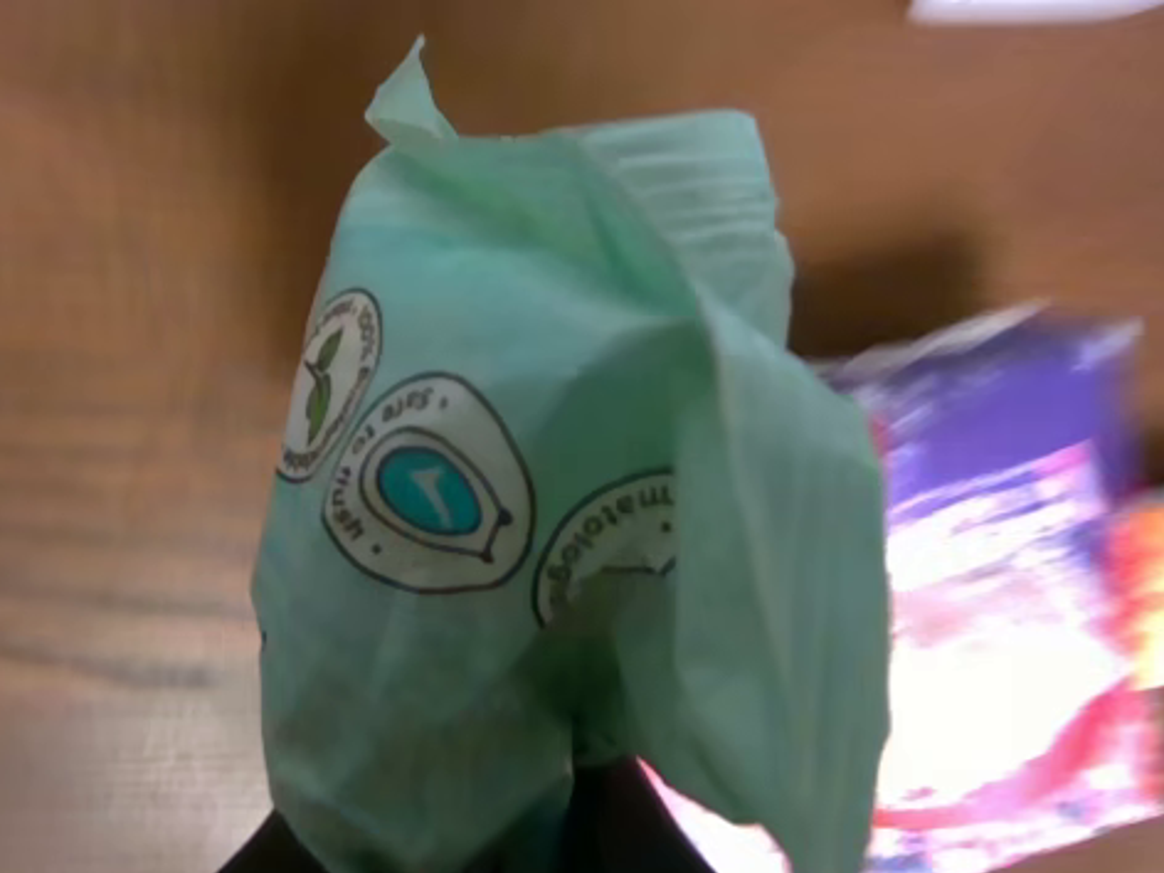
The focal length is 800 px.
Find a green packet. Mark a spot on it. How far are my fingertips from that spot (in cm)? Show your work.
Where the fingertips would meet: pixel (456, 729), depth ≈ 9.5 cm
Green packet: pixel (570, 583), depth ≈ 7.1 cm
Forward = object depth − fingertip depth = 7.1 − 9.5 = -2.4 cm
Right of the fingertips ≈ 1.0 cm
Down from the fingertips ≈ -2.2 cm
Distance = √(forward² + right² + down²) = √((-2.4)² + 1.0² + (-2.2)²) = 3.4 cm
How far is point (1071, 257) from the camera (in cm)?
23.4
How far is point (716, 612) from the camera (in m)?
0.067
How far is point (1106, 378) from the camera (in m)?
0.180
